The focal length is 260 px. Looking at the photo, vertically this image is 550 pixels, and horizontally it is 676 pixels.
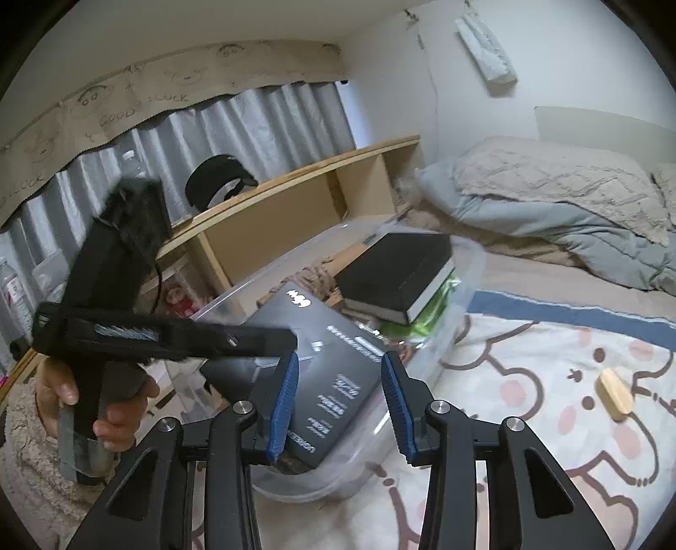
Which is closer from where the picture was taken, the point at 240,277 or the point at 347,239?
the point at 347,239

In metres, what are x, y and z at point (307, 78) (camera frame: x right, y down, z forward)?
(-0.147, -0.941, 0.864)

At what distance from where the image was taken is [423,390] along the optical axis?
8.6 centimetres

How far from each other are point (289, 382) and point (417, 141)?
123.9 centimetres

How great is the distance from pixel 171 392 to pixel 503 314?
28.74 inches

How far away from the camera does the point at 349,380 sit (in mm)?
154

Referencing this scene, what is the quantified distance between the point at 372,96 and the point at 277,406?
1.381 meters

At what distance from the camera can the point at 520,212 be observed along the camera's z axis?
0.514 meters

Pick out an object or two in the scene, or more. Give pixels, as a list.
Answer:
- small tan block (615,394)

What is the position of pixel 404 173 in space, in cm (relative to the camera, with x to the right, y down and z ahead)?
(31.7, -58.0, 117.3)

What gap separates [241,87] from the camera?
699 mm

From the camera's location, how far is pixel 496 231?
0.587 meters

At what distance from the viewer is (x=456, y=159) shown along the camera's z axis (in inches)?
28.19

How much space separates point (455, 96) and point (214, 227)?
1067 millimetres

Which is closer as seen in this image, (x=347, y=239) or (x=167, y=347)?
(x=167, y=347)

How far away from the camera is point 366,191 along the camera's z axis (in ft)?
3.258

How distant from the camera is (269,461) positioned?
0.062 m

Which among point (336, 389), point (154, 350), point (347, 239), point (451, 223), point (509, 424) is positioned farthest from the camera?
point (451, 223)
